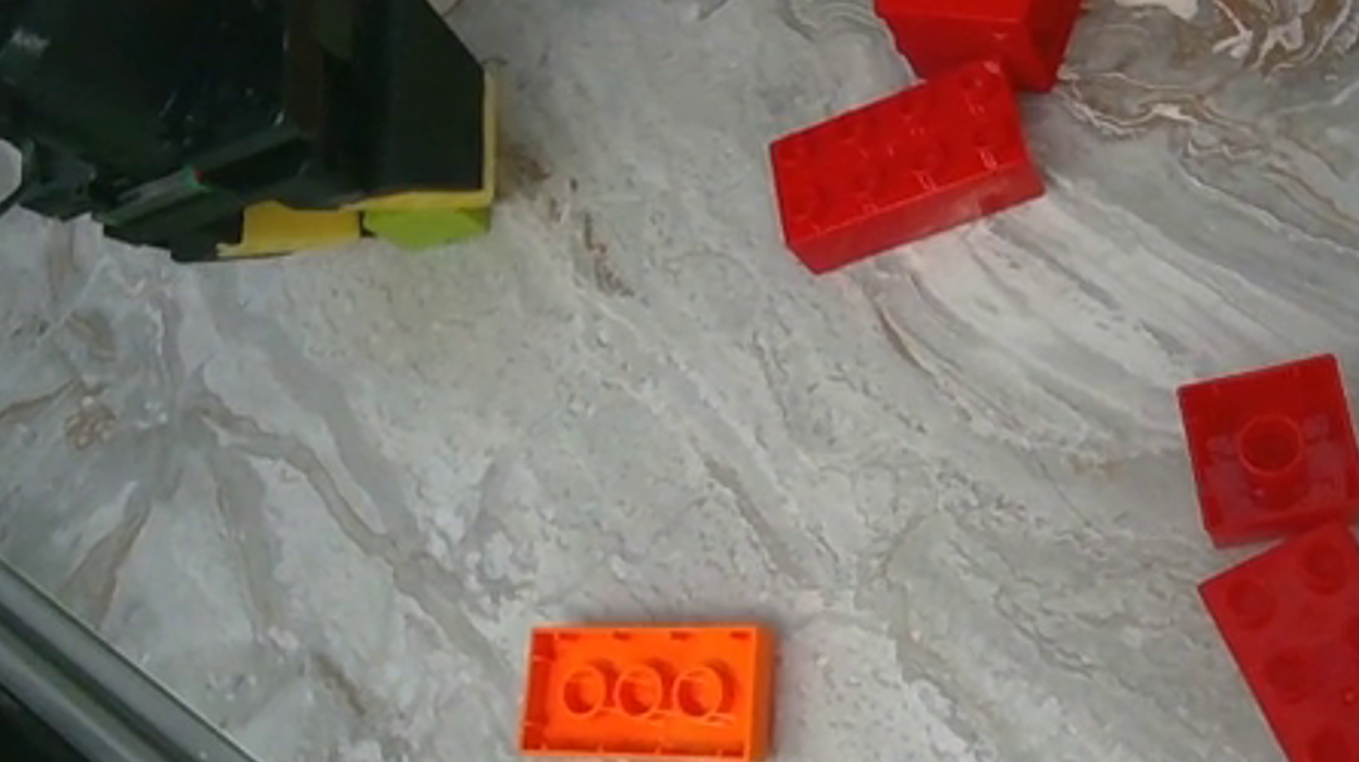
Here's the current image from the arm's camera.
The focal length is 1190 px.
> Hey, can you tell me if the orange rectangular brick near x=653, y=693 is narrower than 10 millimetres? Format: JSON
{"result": false}
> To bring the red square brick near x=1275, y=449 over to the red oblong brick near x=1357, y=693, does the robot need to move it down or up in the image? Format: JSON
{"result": "down"}
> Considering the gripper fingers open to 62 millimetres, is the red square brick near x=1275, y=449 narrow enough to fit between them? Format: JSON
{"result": true}
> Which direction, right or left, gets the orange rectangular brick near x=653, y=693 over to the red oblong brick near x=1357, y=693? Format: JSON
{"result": "right"}
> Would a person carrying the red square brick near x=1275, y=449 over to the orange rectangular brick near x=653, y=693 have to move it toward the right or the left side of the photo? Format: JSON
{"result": "left"}
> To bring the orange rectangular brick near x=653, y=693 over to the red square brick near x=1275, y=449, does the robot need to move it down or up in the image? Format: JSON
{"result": "up"}
